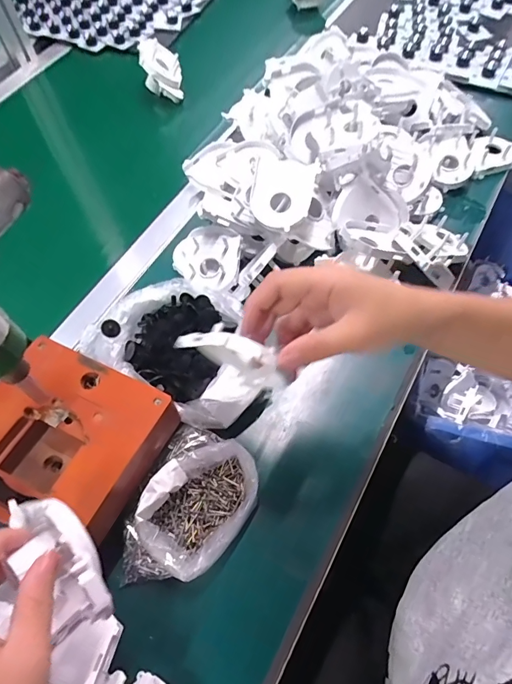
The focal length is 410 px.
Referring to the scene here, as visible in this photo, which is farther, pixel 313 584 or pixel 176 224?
pixel 176 224

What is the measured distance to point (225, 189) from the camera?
0.571 metres

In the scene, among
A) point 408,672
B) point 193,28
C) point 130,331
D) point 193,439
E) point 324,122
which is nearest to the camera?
point 408,672

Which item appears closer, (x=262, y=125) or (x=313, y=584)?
(x=313, y=584)

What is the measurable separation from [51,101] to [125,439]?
2.629 ft

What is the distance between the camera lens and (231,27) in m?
0.910

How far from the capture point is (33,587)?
0.636 feet

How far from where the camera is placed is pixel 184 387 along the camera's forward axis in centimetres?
40.0

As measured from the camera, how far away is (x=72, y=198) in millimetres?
1052

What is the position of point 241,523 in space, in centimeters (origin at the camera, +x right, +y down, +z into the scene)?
(-1.3, 16.7, 34.5)

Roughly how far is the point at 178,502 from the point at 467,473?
1.360 ft

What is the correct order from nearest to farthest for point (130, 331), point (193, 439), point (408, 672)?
point (408, 672) < point (193, 439) < point (130, 331)

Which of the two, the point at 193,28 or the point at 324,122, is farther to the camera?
the point at 193,28

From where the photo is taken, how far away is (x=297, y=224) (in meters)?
0.465

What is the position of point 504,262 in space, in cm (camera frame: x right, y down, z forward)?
(50.0, -14.6, 84.4)

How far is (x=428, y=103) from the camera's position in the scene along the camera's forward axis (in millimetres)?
634

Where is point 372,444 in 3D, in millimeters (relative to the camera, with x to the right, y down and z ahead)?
(120, 109, 401)

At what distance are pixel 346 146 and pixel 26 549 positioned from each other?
52.8 centimetres

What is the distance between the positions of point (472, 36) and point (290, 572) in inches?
34.23

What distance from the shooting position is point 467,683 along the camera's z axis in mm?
205

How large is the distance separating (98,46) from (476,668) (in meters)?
1.001

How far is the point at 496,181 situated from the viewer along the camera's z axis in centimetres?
58.9

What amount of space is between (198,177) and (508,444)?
550 millimetres
